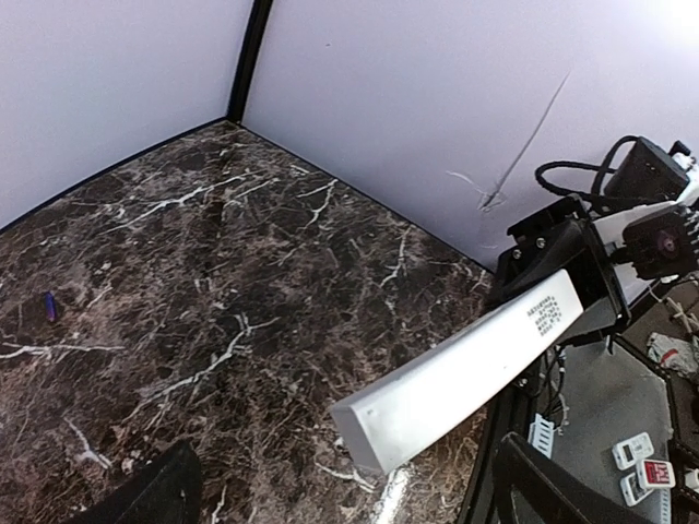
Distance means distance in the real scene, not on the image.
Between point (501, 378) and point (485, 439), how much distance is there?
1.198 feet

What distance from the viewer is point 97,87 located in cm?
45.3

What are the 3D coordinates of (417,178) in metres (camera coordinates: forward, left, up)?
(0.745, -0.158, 0.174)

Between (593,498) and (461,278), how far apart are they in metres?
0.622

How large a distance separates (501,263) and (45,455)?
1.435 ft

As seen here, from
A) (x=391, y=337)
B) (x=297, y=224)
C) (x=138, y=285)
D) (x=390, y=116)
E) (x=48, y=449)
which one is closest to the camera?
(x=48, y=449)

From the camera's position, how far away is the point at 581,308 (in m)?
0.188

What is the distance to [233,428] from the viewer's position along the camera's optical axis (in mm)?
352

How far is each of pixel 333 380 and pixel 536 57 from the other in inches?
23.83

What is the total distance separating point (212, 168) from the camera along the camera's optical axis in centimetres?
63.3

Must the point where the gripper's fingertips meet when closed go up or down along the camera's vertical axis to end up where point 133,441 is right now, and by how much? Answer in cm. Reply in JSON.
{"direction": "down", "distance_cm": 12.1}

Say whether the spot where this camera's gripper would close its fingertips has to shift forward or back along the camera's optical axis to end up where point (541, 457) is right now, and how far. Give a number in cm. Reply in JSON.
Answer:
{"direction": "back", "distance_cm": 1.9}

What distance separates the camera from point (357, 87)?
2.275 feet

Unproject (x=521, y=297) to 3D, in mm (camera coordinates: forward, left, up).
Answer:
(168, -88, -17)

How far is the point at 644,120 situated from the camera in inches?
18.55

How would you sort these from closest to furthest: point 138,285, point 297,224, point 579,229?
point 579,229
point 138,285
point 297,224

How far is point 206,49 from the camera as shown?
627 mm

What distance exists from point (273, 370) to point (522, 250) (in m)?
0.302

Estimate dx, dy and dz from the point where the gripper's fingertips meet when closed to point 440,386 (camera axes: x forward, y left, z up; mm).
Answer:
(39, -35, 8)

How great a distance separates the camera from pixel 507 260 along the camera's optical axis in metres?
0.235

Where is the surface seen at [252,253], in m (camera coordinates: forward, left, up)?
(0.529, 0.126, 0.014)

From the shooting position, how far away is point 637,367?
659 mm

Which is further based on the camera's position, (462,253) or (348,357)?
(462,253)

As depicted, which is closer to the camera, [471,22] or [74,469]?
[74,469]

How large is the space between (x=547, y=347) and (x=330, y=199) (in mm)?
555

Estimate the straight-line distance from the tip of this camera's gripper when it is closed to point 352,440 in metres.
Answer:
0.031

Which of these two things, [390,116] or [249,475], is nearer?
[249,475]
